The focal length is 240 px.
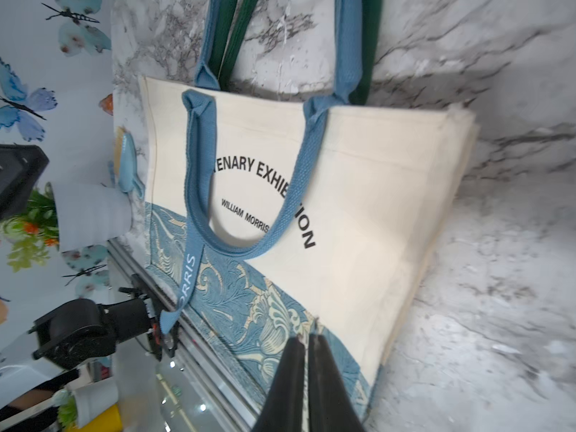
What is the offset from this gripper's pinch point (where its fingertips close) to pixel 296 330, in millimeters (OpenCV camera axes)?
(2, 39, 106)

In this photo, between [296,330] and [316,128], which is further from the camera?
[296,330]

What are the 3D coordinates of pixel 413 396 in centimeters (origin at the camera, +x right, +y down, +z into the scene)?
(9.3, 12.5, 17.6)

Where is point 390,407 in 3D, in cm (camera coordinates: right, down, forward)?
(8.2, 14.2, 18.9)

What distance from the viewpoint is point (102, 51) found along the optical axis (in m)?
0.571

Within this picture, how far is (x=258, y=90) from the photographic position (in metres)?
0.248

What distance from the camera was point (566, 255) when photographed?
0.118m

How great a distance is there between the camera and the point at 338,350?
6.63 inches

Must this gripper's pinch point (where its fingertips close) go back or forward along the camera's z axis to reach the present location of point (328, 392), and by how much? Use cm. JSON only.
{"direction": "back", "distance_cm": 3.0}

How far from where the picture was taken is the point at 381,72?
0.543ft

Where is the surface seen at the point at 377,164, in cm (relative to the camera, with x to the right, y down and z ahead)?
(5.2, -2.8, 13.8)

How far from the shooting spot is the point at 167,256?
0.361 metres

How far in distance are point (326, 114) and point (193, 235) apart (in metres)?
0.225

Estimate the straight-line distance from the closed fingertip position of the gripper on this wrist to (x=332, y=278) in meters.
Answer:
0.081

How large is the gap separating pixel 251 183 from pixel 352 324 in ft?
0.460

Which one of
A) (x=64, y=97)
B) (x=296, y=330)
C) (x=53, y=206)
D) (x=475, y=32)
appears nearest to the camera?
(x=475, y=32)

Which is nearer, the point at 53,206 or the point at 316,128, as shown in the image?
the point at 316,128

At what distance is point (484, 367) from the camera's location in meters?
0.145

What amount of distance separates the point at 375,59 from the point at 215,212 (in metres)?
0.204

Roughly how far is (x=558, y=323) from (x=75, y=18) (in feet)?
2.763

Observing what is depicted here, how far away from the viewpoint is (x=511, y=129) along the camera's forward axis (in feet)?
0.415

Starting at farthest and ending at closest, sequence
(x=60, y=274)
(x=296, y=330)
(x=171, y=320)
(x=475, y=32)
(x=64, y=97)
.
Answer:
(x=60, y=274) → (x=64, y=97) → (x=171, y=320) → (x=296, y=330) → (x=475, y=32)

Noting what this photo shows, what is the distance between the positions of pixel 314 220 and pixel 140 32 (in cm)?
47.5

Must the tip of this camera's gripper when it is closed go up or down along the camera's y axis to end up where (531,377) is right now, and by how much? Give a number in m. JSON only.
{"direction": "down", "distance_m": 0.035}

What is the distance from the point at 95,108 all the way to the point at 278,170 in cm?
62.4

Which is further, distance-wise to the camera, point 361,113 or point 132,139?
point 132,139

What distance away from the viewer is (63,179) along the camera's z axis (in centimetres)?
58.7
